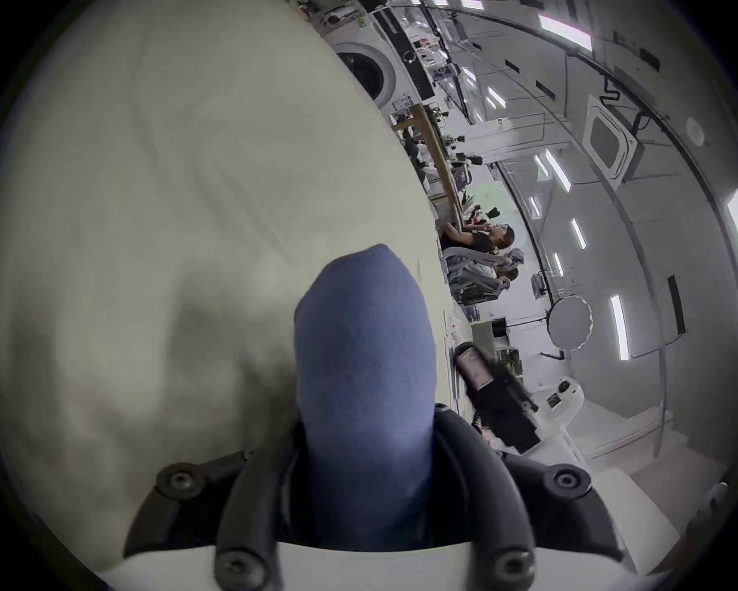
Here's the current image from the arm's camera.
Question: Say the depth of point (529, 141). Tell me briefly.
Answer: Approximately 4.4 m.

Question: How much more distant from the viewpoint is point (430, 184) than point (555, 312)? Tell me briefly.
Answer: 1.7 m, approximately.

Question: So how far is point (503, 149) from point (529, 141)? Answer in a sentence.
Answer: My estimate is 0.9 m.

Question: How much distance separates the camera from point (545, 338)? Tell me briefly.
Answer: Close to 6.5 m.

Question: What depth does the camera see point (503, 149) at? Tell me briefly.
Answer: Approximately 4.9 m.

